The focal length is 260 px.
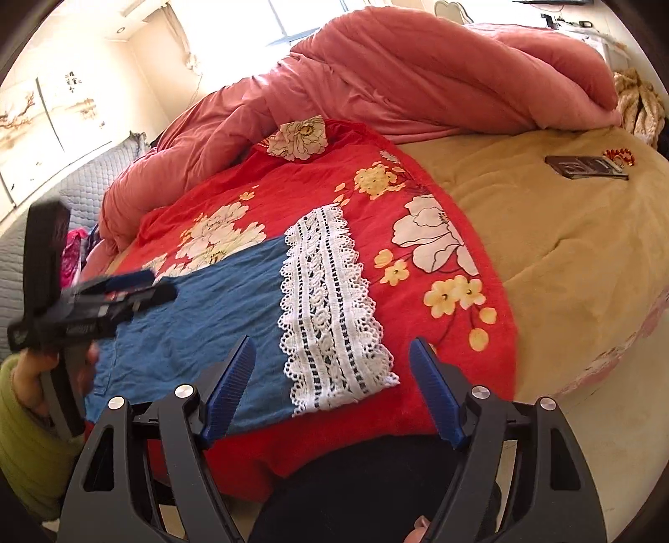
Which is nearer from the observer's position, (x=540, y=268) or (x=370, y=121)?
(x=540, y=268)

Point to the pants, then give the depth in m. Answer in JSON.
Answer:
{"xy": [201, 301], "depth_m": 0.263}

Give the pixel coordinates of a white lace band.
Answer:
(330, 309)

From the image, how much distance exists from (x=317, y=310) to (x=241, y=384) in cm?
8.6

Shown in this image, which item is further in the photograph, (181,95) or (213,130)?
(181,95)

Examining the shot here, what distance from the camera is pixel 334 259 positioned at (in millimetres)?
201

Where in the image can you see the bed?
(565, 259)

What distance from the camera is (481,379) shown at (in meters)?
0.13

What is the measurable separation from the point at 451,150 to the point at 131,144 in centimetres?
232.3

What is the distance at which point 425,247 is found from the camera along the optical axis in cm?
19.7

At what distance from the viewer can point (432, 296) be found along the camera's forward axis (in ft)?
0.55

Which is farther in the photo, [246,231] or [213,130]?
[213,130]

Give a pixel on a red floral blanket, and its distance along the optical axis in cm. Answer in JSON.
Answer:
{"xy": [418, 201], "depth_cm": 25.1}

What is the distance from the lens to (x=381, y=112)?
1.412 ft

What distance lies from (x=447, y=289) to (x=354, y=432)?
0.378 ft

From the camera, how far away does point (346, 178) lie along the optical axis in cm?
35.8

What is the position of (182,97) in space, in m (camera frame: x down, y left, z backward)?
(-2.028, 1.717, -2.036)

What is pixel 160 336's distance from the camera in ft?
0.82

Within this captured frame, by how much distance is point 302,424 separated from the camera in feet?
0.48

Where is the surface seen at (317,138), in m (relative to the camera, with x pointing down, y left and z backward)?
(-0.270, 0.028, -0.457)

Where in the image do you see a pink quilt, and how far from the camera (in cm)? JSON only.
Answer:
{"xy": [418, 71], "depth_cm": 30.0}

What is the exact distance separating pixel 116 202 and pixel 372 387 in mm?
1063
